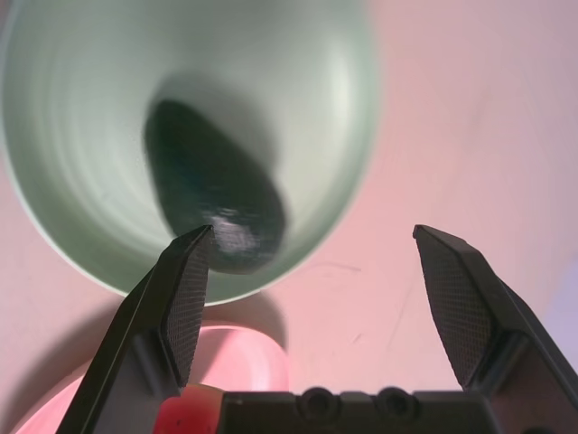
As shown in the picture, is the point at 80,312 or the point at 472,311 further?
the point at 80,312

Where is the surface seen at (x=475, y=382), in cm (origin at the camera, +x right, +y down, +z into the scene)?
(4.7, 4.1, 8.7)

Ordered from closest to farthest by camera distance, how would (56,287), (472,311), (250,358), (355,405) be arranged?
1. (355,405)
2. (472,311)
3. (56,287)
4. (250,358)

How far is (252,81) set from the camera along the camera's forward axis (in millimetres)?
190

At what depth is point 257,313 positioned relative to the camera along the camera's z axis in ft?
0.821

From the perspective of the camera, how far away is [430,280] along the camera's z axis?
11.5 centimetres

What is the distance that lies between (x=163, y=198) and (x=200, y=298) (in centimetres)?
8.7

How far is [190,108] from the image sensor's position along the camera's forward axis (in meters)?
0.178

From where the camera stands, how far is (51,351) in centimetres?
19.0

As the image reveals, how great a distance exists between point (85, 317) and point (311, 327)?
16.7 cm

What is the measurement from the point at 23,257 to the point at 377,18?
22.5 cm

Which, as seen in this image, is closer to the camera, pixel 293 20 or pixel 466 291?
pixel 466 291

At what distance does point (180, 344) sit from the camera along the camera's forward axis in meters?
0.090

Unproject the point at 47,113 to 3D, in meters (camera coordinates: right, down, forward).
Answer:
(-0.101, -0.044, 0.151)

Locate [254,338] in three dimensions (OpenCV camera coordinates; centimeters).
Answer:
(-2.1, 8.5, 24.8)

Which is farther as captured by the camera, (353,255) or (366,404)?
(353,255)

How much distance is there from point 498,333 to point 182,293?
0.076m

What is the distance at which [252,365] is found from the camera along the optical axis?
26.4cm

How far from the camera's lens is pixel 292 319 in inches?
10.79

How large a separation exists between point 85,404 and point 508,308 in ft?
0.296

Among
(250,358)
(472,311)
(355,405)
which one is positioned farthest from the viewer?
(250,358)

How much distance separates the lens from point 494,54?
0.940 ft
